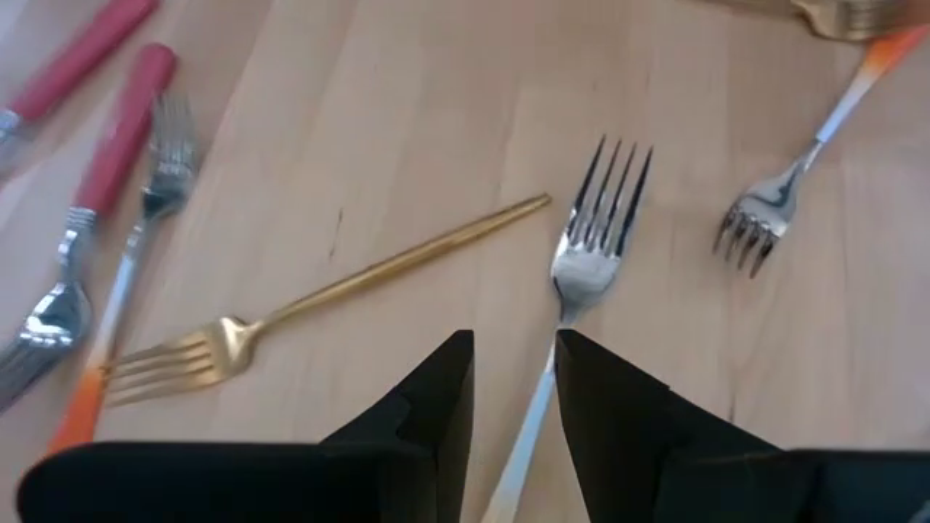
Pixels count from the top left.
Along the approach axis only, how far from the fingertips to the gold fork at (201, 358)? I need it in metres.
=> The gold fork at (201, 358): 0.068 metres.
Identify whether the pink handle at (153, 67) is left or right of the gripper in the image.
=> Left for the pink handle at (153, 67).
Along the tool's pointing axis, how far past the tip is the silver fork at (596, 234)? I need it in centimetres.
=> Estimated 9.2 centimetres.
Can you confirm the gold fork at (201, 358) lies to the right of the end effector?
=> no
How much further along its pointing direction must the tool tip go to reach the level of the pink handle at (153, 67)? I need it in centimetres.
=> Looks like 15.6 centimetres.
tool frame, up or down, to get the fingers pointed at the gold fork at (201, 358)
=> Move down.
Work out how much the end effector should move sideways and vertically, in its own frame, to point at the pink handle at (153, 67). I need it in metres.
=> Shift 0.169 metres left and 0.069 metres up.
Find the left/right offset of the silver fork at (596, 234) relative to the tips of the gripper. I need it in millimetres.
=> It comes to 42 millimetres right.
